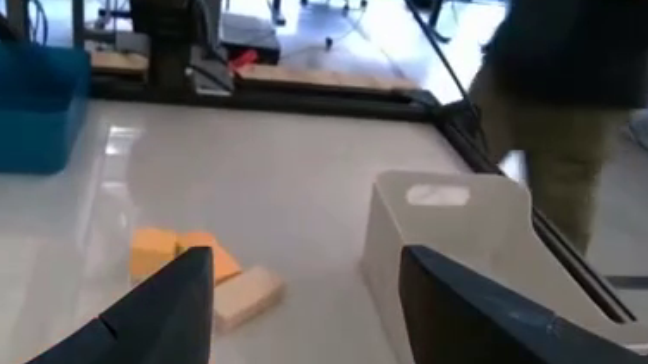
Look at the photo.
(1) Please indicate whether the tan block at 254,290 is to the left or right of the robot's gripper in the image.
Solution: left
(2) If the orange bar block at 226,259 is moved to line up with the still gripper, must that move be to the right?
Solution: yes
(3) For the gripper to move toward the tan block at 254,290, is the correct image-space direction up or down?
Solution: down
